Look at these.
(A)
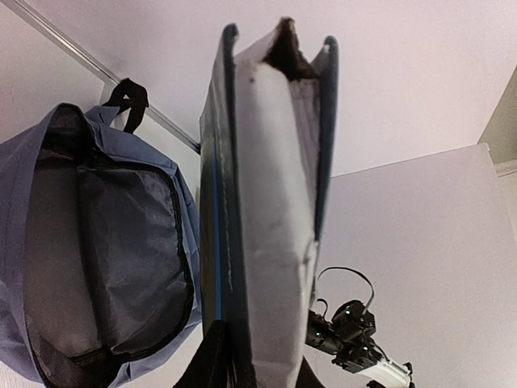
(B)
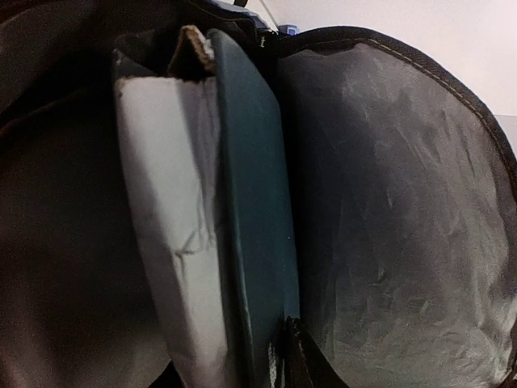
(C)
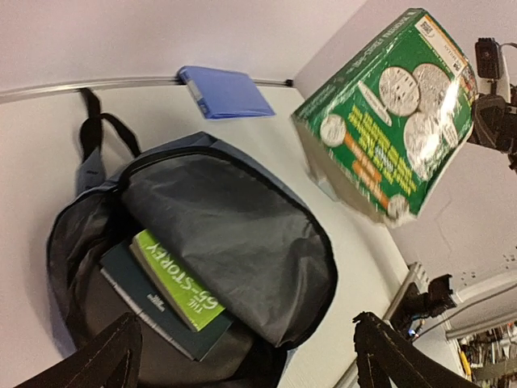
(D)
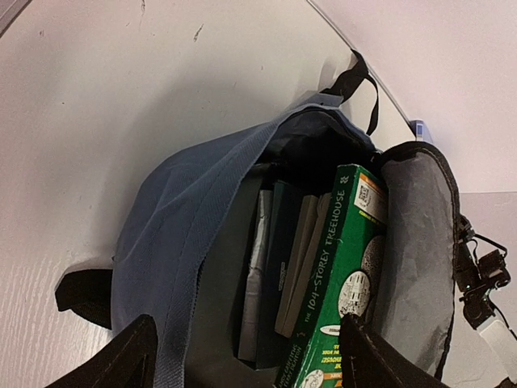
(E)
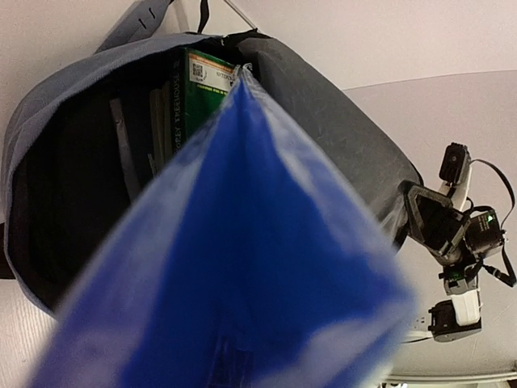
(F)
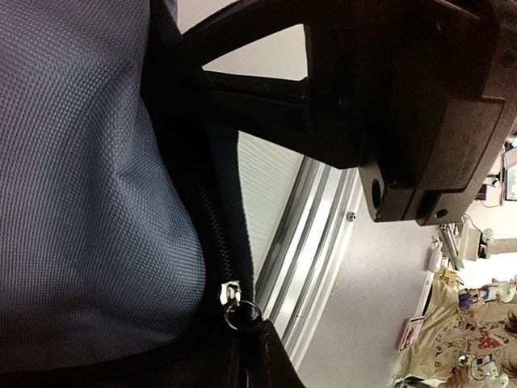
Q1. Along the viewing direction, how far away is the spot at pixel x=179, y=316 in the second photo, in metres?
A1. about 0.050 metres

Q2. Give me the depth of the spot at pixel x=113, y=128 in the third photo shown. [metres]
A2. about 0.432 metres

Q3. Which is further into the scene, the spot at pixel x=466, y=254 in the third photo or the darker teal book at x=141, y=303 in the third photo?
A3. the spot at pixel x=466, y=254 in the third photo

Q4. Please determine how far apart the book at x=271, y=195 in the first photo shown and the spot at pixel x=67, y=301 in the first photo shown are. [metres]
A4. about 0.337 metres

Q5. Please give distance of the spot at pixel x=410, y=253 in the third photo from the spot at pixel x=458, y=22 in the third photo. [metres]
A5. about 0.695 metres

